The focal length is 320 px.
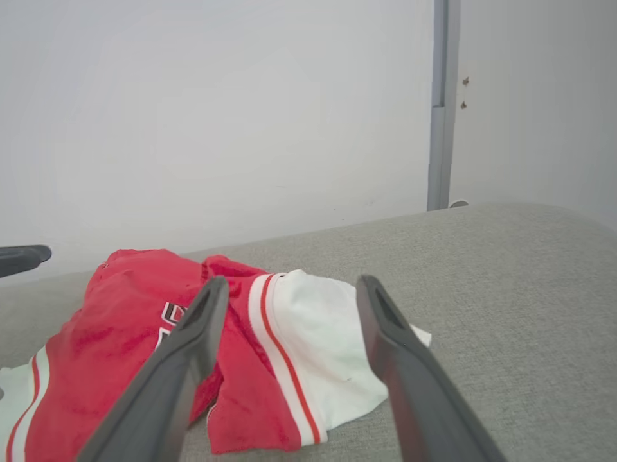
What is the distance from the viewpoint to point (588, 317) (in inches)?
9.13

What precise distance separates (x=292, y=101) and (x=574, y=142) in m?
0.543

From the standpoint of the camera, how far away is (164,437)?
0.193 feet

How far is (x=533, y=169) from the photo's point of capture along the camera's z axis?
24.73 inches

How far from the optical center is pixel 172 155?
48.6 centimetres

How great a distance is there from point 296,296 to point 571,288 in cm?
22.1

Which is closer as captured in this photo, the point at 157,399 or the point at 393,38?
the point at 157,399

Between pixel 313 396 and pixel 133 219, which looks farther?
pixel 133 219

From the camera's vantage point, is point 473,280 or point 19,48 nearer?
point 473,280

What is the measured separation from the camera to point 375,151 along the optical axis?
525mm

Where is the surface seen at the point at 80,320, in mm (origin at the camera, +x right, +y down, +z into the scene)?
(-166, 65, 217)

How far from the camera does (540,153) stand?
2.015 feet

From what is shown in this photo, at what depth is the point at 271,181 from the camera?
526mm

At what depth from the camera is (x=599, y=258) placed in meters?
0.282

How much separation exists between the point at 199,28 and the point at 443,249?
41.4 centimetres

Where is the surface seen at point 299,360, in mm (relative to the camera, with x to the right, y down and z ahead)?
(-5, 76, 186)

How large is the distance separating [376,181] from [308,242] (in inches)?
9.29
